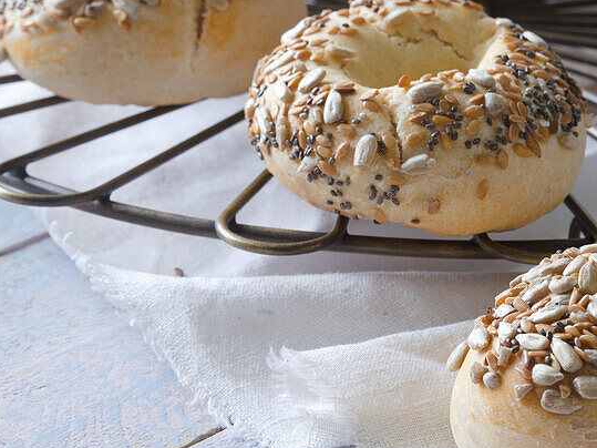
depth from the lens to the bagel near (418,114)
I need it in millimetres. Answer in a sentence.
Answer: I'd say 597 mm.
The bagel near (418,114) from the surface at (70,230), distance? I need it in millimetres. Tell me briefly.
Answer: Approximately 127 mm.
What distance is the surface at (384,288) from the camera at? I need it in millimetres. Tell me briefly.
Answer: Roughly 610 mm.
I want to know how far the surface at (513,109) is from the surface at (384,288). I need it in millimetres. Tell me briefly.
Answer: ~69 mm
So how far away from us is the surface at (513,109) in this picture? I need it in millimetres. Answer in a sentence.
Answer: That's 603 mm.
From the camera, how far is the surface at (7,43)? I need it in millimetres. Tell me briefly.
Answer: Maybe 672 mm.
